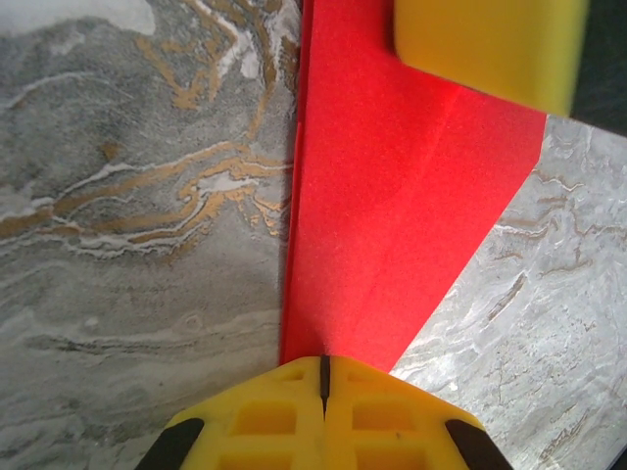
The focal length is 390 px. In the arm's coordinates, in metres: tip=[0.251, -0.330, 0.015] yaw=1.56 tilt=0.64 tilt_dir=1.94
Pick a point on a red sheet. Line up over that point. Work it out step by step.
Red sheet: pixel (412, 161)
Spot straight below the gripper: (317, 374)
Offset right in the image ~ 0.025 m
Offset up in the image ~ 0.052 m
Image right, in the arm's axes = (cos(yaw), sin(yaw)) = (cos(1.56), sin(1.56)) = (0.011, 1.000)
Image up, in the arm's axes = (-sin(yaw), cos(yaw)) = (-1.000, 0.011)
Move = offset right * image right + offset up * image up = 0.025 * (0.011, 1.000) + 0.052 * (-1.000, 0.011) = (-0.052, 0.026) m
New position = tip + move = (0.251, -0.330) + (-0.052, 0.026) = (0.199, -0.304) m
Distance to move = sqrt((-0.052)**2 + 0.026**2) = 0.058 m
Lined up before moving (within 0.02 m)? 0.058 >= 0.02, so no
